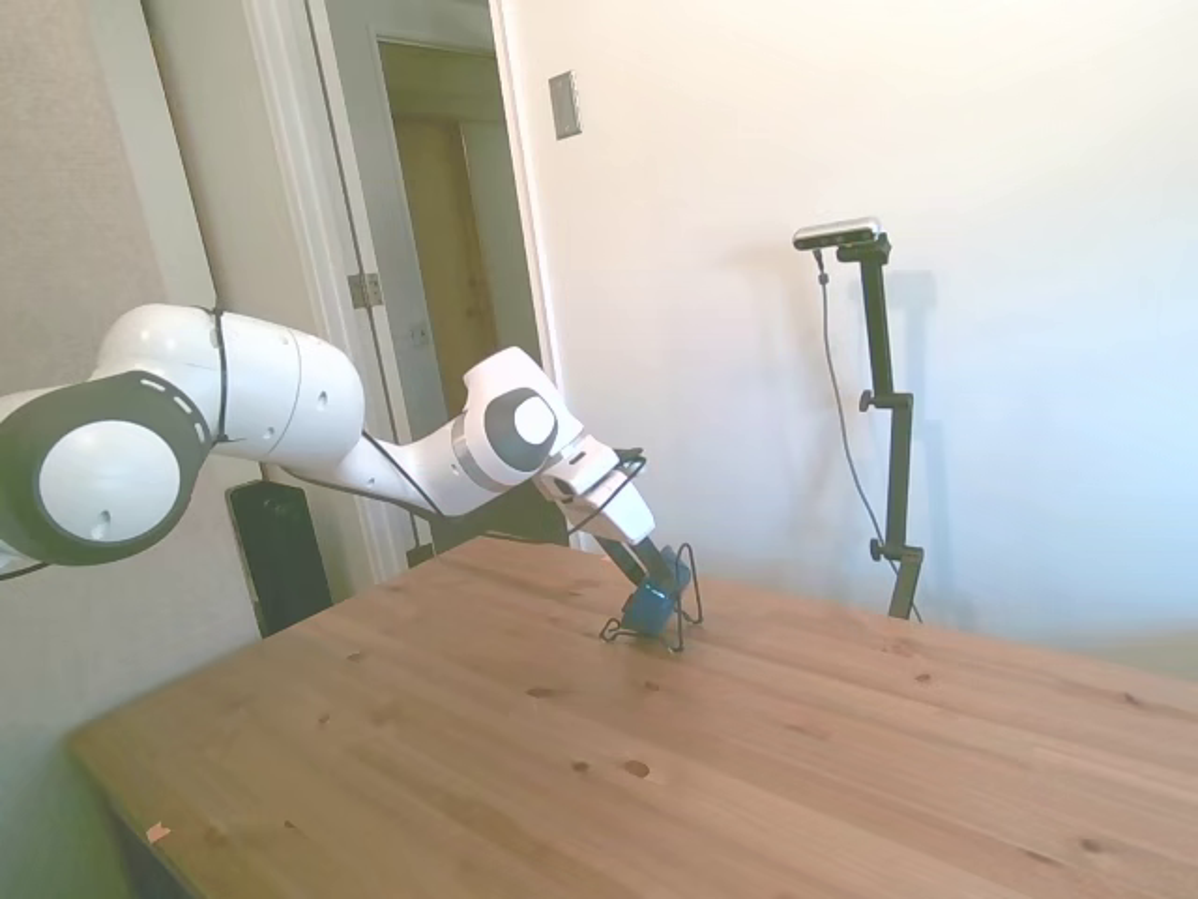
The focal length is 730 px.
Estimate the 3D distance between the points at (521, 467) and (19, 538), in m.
0.420
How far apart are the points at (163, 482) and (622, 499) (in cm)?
46.1
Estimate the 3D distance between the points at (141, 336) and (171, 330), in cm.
1.8
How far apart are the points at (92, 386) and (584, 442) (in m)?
0.501
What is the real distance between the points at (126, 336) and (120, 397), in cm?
8.8
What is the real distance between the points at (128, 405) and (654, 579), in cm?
57.5
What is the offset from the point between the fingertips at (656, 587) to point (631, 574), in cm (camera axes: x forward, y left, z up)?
3.2, 2.9, 1.1
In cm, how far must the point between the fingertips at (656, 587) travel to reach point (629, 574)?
4.5
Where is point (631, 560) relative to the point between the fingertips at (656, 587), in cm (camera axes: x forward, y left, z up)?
3.2, 2.9, 2.8
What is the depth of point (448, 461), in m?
0.757
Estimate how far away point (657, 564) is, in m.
0.854
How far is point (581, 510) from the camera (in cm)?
88.3
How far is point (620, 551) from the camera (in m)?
0.940
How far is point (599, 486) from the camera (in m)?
0.798
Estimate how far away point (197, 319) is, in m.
0.511
